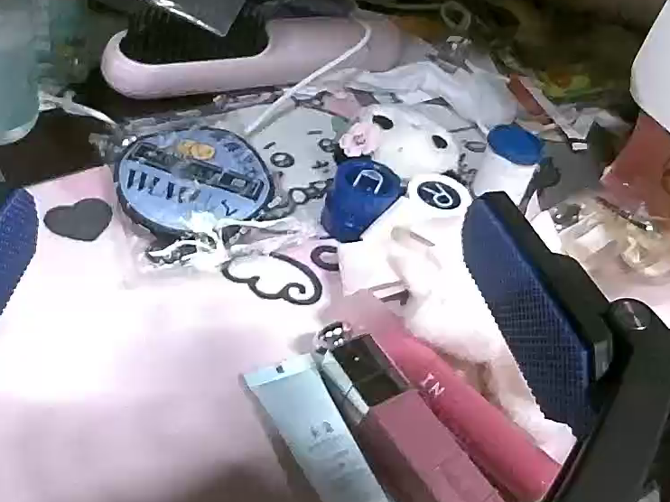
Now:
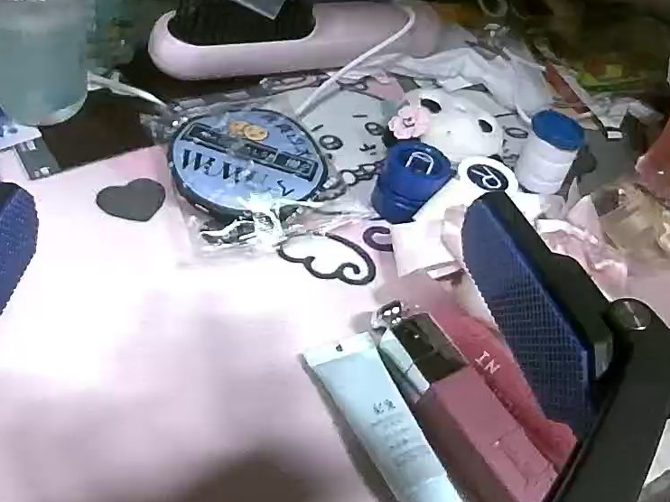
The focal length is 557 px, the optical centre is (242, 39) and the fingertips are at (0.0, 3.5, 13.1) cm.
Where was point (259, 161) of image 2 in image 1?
[204, 180]
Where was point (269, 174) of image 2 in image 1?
[213, 194]
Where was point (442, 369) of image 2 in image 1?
[384, 392]
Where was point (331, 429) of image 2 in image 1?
[271, 450]
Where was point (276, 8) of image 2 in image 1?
[227, 25]
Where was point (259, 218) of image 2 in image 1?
[201, 239]
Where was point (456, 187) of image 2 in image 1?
[405, 205]
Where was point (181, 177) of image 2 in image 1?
[126, 197]
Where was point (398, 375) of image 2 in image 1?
[339, 397]
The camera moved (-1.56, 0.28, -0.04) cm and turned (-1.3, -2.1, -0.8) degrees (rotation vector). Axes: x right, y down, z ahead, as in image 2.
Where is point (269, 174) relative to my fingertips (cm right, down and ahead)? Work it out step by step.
In image 1: (213, 194)
Lens distortion: small
With the camera's turn undone = (213, 194) rotated by (1.3, 2.1, 0.8) degrees = (231, 180)
Shift in x = 231 − 269 = -38 px
Pixels from centre = 231 − 242 = -11 px
Depth = (focal length × move right − pixels from centre × move ahead) / shift = (557 × (-1.56) − (-11) × (-0.04)) / (-38) = (-868.92 − 0.44) / (-38) = -869.36 / (-38) = 22.9 cm
Right of the camera ≈ 1.1 cm
Down from the camera ≈ 5.7 cm
Offset = (right, down, depth) − fingertips = (1.1, 5.7, 22.9) − (0.0, 3.5, 13.1) = (1.1, 2.2, 9.8) cm
If I closed now, would that point be between the fingertips? no
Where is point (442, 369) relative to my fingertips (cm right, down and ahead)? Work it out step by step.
In image 1: (384, 392)
Lens distortion: too large to triangulate
Depth ≈ 14.4 cm
Right of the camera ≈ 6.3 cm
Down from the camera ≈ 10.4 cm
Offset = (right, down, depth) − fingertips = (6.3, 10.4, 14.4) − (0.0, 3.5, 13.1) = (6.3, 6.9, 1.3) cm
If I closed now, would that point be between the fingertips? no
